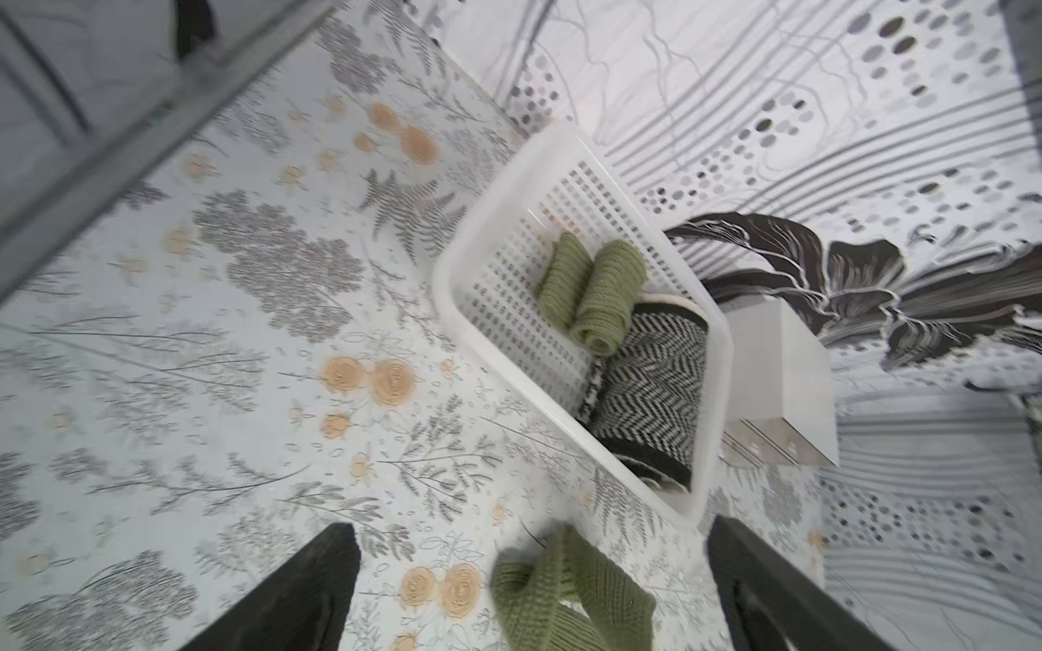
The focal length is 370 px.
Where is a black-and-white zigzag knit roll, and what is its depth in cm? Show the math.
Location: (638, 412)
Edges: (590, 384), (699, 397)
Size in the image = √((699 − 590)² + (397 − 384)²) = 110 px
Physical size ≈ 12.2 cm
Depth = focal length × physical size ÷ size in the image = 370 × 12.2 ÷ 110 = 41.0 cm
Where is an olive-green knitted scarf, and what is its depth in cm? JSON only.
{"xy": [573, 575], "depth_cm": 35.9}
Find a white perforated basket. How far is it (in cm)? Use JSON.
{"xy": [555, 191], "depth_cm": 43.5}
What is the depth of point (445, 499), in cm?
33.5
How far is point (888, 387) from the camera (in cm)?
72.1
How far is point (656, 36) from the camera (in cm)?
39.4
